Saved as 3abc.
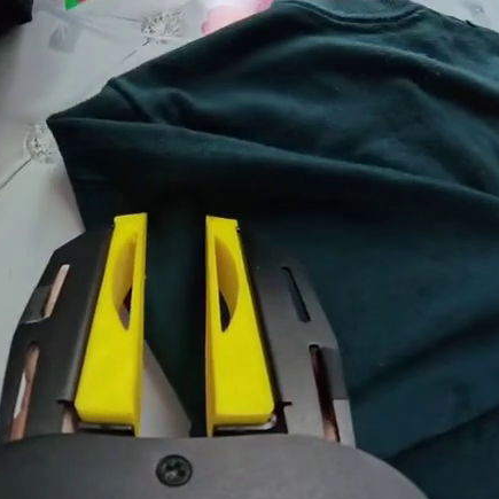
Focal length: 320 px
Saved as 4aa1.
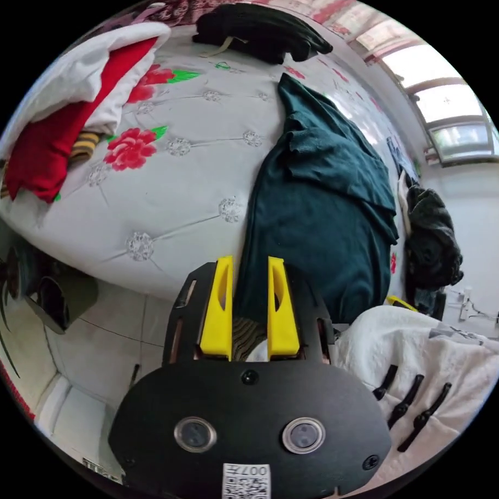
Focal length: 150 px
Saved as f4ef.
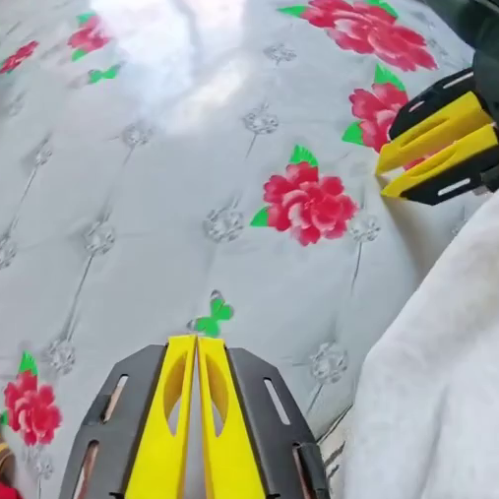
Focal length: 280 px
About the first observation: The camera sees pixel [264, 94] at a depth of 21.0 centimetres.
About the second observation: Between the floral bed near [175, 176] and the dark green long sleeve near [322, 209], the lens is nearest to the floral bed.
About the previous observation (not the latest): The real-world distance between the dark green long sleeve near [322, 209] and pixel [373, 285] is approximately 29.3 centimetres.
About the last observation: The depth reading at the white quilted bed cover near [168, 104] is 30.4 centimetres.
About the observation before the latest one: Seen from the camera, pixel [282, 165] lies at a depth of 24.1 centimetres.
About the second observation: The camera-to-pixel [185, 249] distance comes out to 18.6 centimetres.
